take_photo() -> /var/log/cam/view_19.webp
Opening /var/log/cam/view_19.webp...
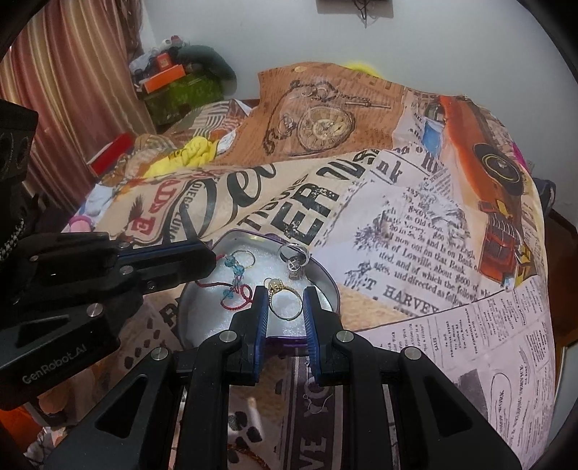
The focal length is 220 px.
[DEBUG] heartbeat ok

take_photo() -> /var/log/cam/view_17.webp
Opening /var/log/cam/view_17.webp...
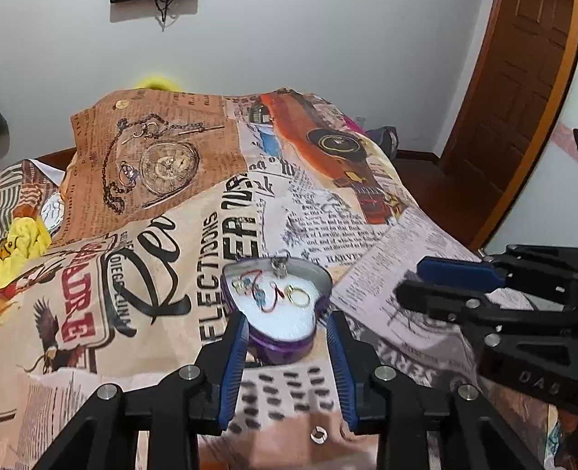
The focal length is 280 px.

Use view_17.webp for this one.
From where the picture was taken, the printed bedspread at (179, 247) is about 12.9 inches away.
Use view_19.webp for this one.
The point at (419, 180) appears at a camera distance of 10.1 inches.
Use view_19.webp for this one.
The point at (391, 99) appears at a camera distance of 17.4 inches.
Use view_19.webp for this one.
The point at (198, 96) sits 49.9 inches from the camera.
